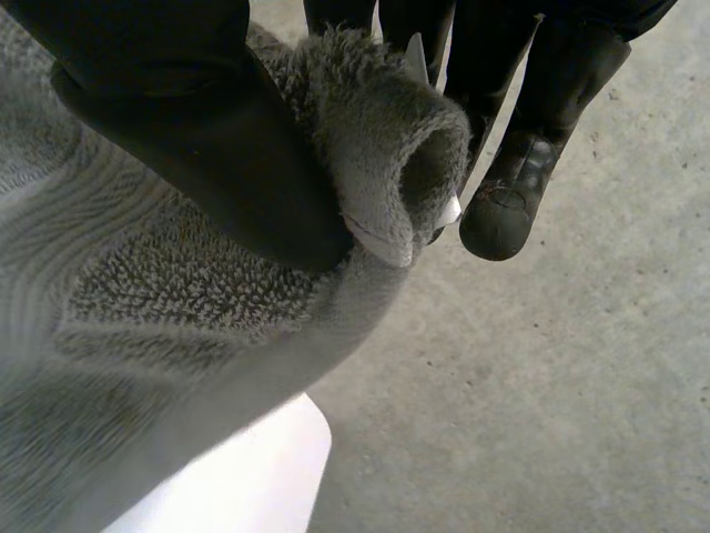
### The spot at x=550, y=278 is how far from the camera (cm)? A rough figure will do. Digits only.
64

### The spot at x=665, y=199 or the spot at x=379, y=492: which one is farther away from the camera?
spot at x=379, y=492

### Please compute the straight-line distance between the spot at x=533, y=350 and the spot at x=665, y=199. [cm] A rough figure will do. Digits only.
28

### Please report the distance between the lens and the spot at x=273, y=27. [cm] A rough figure will do. Digits only.
63

### Where along the depth axis is the spot at x=669, y=251, counting from the camera (cm)? A rough figure will do. Digits only.
60

### How far is the spot at x=483, y=399 from where the picture was taken (cm)? A rough figure will do. Digits only.
71

### Depth reading at the spot at x=533, y=350 (cm)? A rough figure will do. Digits only.
68

### Estimate, in the real 3D scene, the distance from the spot at x=379, y=492 to the spot at x=669, y=251. [cm] A rough figure will do. Digits only.
62

